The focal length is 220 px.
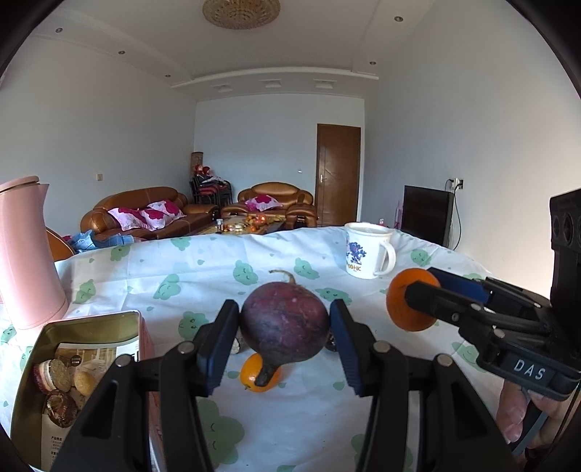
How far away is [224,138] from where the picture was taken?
4.076m

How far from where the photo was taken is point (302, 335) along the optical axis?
100mm

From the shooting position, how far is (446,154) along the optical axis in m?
1.321

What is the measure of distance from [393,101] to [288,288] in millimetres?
3268

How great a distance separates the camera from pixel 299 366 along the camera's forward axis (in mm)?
208

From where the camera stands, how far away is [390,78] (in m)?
2.129

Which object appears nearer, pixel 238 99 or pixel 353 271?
pixel 353 271

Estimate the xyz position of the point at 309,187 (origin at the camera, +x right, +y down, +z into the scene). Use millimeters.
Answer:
(505, -1190, 4237)

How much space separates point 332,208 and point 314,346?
4419mm

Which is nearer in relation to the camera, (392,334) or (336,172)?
(392,334)

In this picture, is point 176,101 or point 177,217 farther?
point 176,101

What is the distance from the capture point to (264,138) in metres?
4.020

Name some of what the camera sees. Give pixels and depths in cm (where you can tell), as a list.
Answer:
- small orange fruit [250,370]: 17.0 cm
- table [203,261]: 40.5 cm
- white mug [367,251]: 39.6 cm
- pink kettle [22,254]
- dark purple round fruit [285,321]: 10.2 cm

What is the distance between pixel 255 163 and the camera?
13.689ft

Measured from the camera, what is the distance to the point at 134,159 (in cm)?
256.1

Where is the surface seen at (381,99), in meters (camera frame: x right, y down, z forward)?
(1.527, -2.343, 2.660)

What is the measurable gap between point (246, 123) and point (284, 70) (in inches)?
56.65

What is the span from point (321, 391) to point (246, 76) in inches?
166.60
